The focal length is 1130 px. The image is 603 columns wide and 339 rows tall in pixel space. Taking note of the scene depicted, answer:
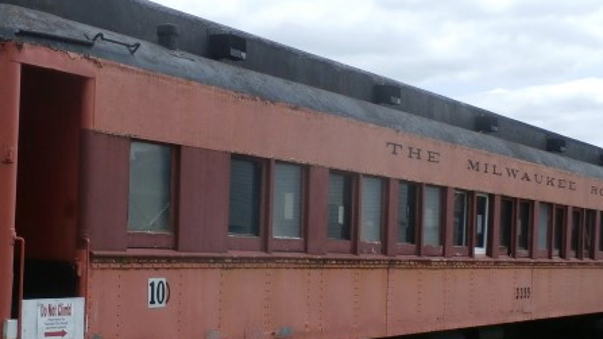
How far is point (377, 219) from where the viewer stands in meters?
11.0

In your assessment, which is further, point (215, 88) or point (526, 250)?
point (526, 250)

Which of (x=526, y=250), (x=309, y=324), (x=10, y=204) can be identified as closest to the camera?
(x=10, y=204)

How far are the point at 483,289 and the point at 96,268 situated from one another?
23.3ft

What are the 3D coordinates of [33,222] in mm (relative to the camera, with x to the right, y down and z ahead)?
(-1789, 348, 7459)

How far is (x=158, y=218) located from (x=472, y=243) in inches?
240

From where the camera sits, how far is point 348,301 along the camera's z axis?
1032 centimetres

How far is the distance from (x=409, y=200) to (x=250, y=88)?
3.10 m

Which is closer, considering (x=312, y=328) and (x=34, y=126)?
(x=34, y=126)

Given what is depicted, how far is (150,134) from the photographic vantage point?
25.7ft

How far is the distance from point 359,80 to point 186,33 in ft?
10.0

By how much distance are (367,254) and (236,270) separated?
2.26 meters

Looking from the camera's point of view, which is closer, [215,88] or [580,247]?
[215,88]

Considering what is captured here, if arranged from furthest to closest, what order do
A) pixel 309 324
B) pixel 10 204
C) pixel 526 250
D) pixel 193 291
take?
pixel 526 250 > pixel 309 324 > pixel 193 291 > pixel 10 204

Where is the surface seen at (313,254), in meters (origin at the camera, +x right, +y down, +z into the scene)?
(0.10, 0.73, 9.80)

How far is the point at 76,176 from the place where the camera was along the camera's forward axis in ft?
23.6

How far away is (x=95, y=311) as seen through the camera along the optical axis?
7192 millimetres

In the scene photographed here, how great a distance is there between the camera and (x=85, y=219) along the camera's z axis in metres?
7.14

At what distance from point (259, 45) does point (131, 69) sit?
2.73 meters

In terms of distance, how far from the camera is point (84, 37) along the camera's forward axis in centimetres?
741

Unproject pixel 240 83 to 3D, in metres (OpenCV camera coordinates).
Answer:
(-0.49, -0.70, 9.19)

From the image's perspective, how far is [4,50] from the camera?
6.68m

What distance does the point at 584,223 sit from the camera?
17.4 meters
